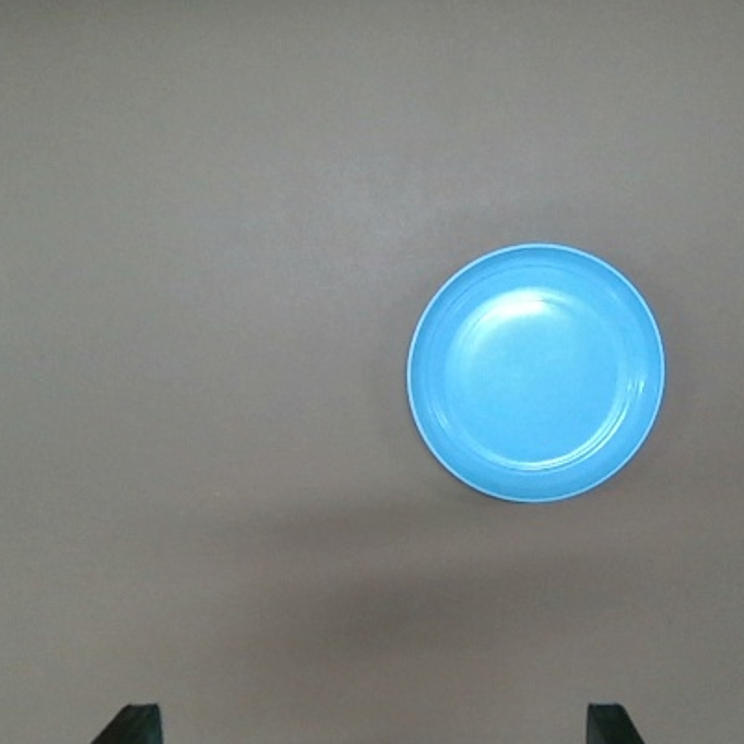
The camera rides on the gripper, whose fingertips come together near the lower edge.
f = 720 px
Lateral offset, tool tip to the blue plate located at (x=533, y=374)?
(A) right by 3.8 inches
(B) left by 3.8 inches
A
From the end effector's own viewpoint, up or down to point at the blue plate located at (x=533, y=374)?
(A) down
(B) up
B
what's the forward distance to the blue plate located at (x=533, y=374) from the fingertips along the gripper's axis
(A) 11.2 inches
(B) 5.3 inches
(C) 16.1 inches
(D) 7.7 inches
C
